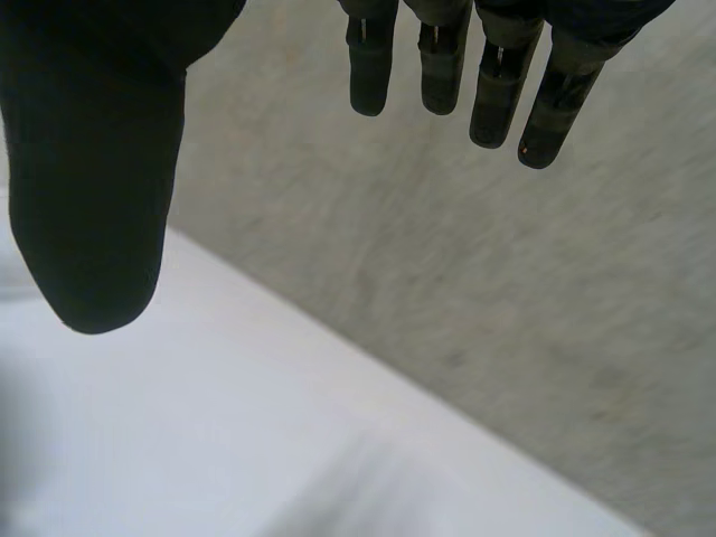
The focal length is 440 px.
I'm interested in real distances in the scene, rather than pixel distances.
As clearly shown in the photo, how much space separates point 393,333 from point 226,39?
61.6 centimetres

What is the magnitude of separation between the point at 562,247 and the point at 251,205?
527 mm

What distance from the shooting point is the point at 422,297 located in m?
0.692

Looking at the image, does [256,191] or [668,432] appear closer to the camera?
[668,432]

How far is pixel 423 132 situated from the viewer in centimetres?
66.9

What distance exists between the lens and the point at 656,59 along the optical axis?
0.536 metres

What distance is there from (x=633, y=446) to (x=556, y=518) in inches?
5.99

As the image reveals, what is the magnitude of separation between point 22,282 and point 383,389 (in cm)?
48.2

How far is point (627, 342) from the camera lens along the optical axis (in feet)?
1.904

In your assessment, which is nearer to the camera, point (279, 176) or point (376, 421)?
point (376, 421)

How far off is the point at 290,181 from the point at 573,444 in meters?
0.602

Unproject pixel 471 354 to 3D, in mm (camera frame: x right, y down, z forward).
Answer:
(178, 135, 667)

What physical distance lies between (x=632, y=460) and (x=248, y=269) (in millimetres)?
670

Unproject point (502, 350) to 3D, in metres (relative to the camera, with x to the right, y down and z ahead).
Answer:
(0.219, 0.127, 0.648)

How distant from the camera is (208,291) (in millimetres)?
693

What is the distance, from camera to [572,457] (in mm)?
619

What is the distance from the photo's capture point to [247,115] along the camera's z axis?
2.631 feet

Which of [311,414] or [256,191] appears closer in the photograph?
[311,414]

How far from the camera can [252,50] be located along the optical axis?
78.7 cm

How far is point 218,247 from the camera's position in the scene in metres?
0.851

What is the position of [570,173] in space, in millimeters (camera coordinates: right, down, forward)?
(291, -122, 591)
